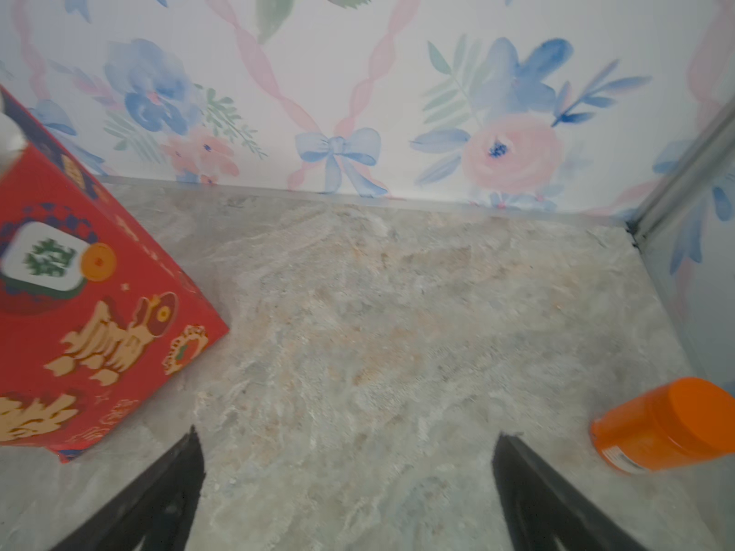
The spot at (86, 262) sits 8 in from the camera.
Relative to the camera, the spot at (186, 325) sits at a depth of 13 in.
The distance from the spot at (431, 527) to the spot at (186, 187) is 25 in.
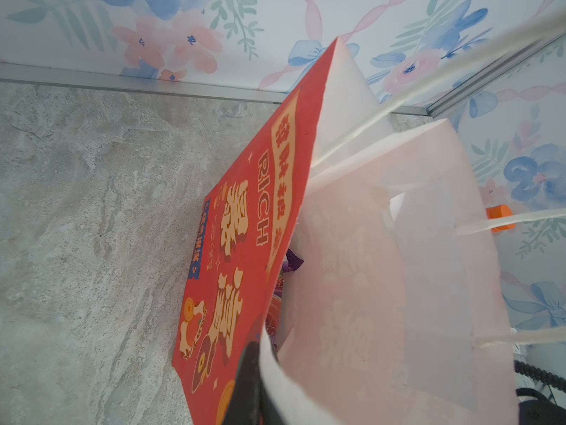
The spot at (143, 224) sits 12 in from the camera.
Relative to the camera, the spot at (156, 191) sits at a depth of 12 in.
The distance from the spot at (41, 401) to the spot at (252, 255) is 11 in.
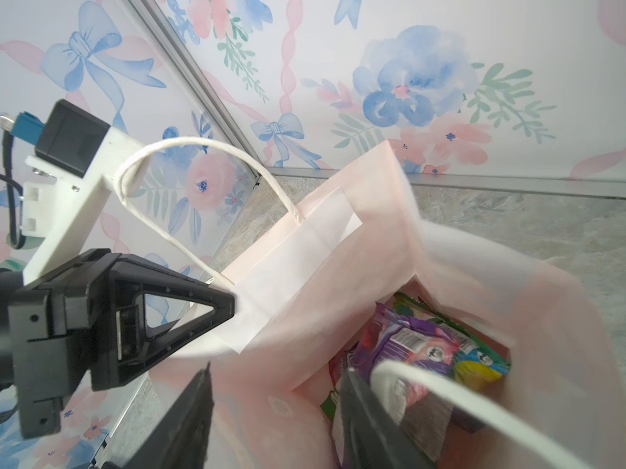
The spot at (4, 339) sits 4 in from the camera.
Relative to the camera, the spot at (231, 207) sits at a depth of 27 in.
The distance from the spot at (50, 218) to the spot at (139, 59) is 18 in.
